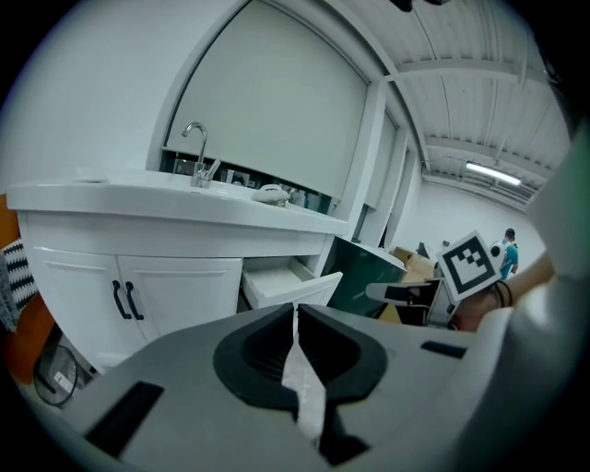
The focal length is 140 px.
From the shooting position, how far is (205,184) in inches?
21.34

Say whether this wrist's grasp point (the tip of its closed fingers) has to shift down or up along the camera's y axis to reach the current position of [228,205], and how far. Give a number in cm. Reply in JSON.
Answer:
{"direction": "up", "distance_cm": 11.2}

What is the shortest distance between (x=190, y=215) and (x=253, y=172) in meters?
0.885

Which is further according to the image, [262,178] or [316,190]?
[316,190]

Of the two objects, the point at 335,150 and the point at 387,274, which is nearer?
the point at 387,274

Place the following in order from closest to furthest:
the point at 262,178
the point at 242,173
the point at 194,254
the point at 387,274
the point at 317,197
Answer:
the point at 194,254
the point at 387,274
the point at 242,173
the point at 262,178
the point at 317,197

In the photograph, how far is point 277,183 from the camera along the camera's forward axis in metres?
1.081

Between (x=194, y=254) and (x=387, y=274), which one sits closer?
(x=194, y=254)

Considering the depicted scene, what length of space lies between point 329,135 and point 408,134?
80.90 inches

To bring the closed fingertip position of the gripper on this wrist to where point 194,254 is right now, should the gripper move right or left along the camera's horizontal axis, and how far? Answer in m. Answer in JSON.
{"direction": "left", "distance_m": 0.231}

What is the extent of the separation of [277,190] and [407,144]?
3.180 m

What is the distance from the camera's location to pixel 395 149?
5.966ft

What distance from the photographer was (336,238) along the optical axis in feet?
2.832

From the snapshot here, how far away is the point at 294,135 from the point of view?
943mm

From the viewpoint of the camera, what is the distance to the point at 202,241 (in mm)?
273

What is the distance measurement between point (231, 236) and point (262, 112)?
957mm

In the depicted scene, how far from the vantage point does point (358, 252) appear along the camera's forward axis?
0.804m

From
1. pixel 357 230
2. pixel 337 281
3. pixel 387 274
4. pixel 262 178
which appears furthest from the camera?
pixel 357 230

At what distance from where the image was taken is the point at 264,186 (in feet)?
2.383

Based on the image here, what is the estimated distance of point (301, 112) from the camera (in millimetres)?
890

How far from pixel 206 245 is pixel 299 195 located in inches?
46.32

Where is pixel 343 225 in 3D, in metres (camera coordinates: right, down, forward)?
(0.175, -0.038, 0.481)

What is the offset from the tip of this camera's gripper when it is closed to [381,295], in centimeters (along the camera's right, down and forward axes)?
(12.8, 3.9, 7.7)

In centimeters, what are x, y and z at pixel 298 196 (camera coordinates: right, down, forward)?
(3.8, -39.0, 134.8)

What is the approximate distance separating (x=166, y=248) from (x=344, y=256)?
3.005ft

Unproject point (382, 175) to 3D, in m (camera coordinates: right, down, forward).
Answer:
(1.382, -0.956, 1.882)

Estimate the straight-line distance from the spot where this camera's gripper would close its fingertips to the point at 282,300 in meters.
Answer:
0.214
